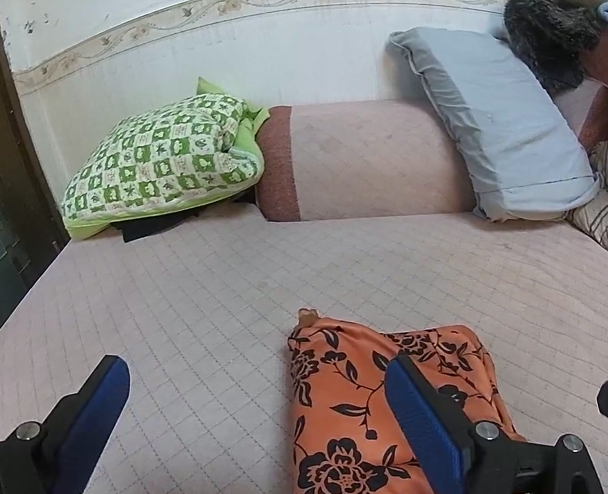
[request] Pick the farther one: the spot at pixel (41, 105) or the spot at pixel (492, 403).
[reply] spot at pixel (41, 105)
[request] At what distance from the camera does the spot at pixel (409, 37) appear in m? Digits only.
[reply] 0.585
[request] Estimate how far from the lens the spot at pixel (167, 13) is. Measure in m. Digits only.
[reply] 0.650
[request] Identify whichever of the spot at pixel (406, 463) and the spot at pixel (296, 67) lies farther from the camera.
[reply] spot at pixel (296, 67)
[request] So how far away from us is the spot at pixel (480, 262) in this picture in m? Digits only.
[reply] 0.559
